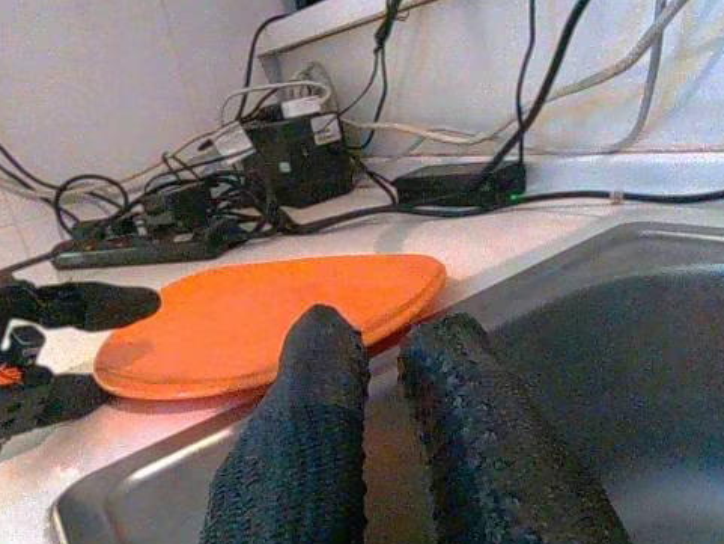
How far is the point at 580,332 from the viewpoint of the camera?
37.0 centimetres

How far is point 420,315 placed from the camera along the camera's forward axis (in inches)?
13.99

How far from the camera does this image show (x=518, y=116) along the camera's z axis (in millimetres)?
539

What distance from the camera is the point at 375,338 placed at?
316 millimetres

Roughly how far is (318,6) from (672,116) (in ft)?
1.564

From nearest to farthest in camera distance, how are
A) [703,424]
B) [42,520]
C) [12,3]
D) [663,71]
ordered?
1. [42,520]
2. [703,424]
3. [663,71]
4. [12,3]

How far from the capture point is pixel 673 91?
0.458 meters

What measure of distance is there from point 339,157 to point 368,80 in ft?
0.330

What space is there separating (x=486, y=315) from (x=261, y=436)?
0.303 m

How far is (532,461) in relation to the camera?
0.210ft

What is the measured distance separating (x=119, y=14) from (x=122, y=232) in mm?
318

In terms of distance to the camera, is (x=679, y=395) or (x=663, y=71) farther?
(x=663, y=71)

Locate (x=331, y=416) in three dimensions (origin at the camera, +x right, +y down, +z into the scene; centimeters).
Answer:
(-0.4, 1.7, 7.0)

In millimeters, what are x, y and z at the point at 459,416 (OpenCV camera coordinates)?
(12, 17, 72)

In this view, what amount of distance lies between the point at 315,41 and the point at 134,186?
1.057 ft

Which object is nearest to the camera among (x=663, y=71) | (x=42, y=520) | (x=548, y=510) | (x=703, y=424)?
(x=548, y=510)

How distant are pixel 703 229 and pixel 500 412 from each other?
0.393 m

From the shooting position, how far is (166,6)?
2.731ft

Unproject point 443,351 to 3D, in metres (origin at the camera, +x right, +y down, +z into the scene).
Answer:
(0.012, 0.011, 0.086)

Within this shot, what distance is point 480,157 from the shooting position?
62.1 centimetres

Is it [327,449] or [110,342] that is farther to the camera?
[110,342]

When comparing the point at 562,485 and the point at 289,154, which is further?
the point at 289,154

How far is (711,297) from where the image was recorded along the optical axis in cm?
35.8
